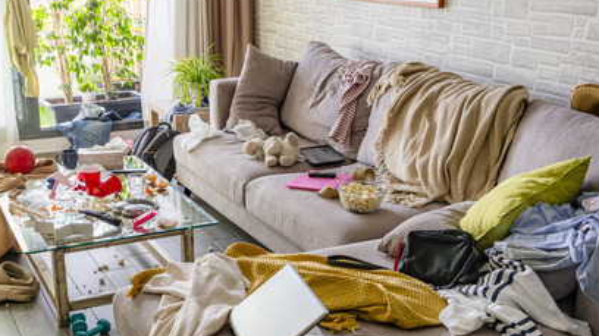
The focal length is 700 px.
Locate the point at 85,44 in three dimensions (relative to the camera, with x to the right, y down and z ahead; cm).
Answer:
(-158, -91, 510)

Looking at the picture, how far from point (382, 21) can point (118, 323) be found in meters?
2.46

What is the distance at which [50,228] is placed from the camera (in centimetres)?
269

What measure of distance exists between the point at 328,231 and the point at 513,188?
29.8 inches

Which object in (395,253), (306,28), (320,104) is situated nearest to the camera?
(395,253)

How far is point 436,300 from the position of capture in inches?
85.5

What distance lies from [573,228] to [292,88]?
2.27 metres

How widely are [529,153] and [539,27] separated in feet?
2.28

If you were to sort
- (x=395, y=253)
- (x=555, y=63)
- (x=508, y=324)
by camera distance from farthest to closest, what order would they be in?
(x=555, y=63) > (x=395, y=253) > (x=508, y=324)

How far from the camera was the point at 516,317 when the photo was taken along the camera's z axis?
205 centimetres

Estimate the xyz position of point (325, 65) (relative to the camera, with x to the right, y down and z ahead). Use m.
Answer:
(0.15, -0.59, 4.05)

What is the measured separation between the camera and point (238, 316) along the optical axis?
1982 millimetres

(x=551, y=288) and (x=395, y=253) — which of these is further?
(x=395, y=253)

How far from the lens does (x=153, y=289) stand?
225cm

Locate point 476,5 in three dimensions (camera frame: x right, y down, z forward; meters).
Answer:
(0.86, -0.80, 3.46)

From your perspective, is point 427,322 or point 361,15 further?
point 361,15

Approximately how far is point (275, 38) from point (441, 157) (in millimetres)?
2415

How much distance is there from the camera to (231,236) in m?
3.75

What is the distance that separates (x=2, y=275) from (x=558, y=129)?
243 cm

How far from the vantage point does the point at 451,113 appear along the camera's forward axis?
10.2 feet

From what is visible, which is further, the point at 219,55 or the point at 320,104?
the point at 219,55

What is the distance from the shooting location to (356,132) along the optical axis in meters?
3.76

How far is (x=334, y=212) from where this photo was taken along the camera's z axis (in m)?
2.96
